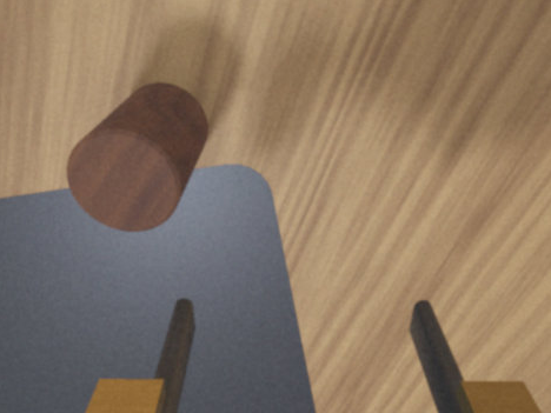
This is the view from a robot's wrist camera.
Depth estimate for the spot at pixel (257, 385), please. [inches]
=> 10.8
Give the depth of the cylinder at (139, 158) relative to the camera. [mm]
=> 145
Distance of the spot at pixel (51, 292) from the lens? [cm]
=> 24.7
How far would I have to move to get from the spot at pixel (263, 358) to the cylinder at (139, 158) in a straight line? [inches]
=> 6.3
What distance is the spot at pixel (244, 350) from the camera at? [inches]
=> 10.3
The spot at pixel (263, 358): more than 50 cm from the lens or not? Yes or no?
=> no
